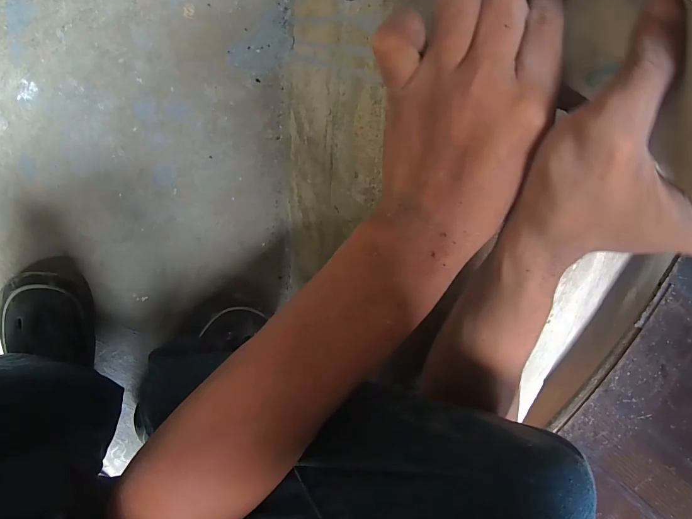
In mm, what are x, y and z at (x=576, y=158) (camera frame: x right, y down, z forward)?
(80, -34, 115)

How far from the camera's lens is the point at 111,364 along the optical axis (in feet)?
1.293

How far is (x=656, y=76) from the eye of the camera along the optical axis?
86 millimetres

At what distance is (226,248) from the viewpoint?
15.24 inches

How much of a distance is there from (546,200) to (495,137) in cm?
3.2

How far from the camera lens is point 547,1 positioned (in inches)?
4.80

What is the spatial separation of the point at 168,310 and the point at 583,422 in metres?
0.660

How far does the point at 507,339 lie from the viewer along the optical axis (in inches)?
7.86

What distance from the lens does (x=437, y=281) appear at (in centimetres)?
18.0

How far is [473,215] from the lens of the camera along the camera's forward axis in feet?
0.541

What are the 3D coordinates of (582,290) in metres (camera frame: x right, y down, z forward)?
(0.279, 0.043, 0.399)

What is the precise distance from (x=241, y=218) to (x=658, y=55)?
1.177ft

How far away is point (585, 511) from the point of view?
12.0 centimetres

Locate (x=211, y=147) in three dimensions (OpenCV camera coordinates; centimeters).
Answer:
(-12.2, -9.7, 32.0)

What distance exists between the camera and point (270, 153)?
0.351m

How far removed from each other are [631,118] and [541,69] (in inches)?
1.79

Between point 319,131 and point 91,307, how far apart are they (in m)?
0.288

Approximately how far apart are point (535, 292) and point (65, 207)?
366 millimetres
